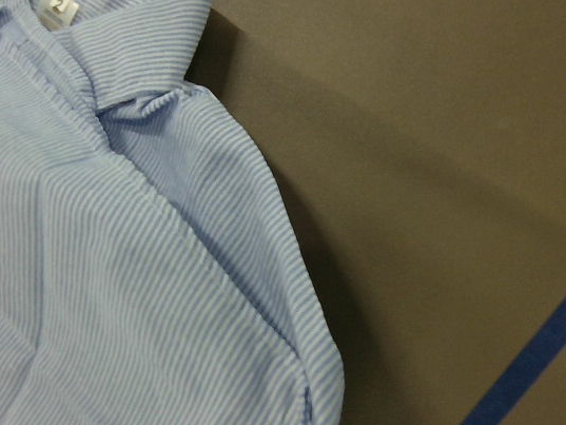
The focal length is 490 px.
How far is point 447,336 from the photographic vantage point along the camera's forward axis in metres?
0.19

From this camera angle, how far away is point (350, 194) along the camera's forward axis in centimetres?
20.4

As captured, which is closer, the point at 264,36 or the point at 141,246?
the point at 141,246

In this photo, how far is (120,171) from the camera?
20.0 centimetres

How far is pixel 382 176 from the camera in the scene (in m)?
0.20

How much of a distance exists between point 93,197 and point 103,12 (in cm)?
9.7

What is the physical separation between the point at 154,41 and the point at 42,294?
0.393 ft

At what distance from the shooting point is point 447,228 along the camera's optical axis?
0.633ft

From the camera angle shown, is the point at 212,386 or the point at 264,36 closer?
the point at 212,386

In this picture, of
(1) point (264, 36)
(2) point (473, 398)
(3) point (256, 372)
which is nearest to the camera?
(3) point (256, 372)

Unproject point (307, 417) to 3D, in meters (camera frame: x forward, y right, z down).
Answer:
(0.158, 0.008, 0.065)

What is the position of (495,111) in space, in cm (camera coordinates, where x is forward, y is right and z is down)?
(19.0, 8.2, -3.9)

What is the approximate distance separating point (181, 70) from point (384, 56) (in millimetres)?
85

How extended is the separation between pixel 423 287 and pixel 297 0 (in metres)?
0.13

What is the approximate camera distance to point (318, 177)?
0.21 metres

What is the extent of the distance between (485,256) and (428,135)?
2.05 inches

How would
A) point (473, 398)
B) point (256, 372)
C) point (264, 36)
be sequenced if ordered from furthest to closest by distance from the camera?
point (264, 36), point (473, 398), point (256, 372)

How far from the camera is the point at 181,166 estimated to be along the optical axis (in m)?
0.20

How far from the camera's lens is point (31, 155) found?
0.21m

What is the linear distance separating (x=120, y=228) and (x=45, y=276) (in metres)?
0.05

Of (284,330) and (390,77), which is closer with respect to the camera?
(284,330)

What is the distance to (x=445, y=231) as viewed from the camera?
0.19m

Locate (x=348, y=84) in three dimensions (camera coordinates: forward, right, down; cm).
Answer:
(20.5, 2.8, -5.4)
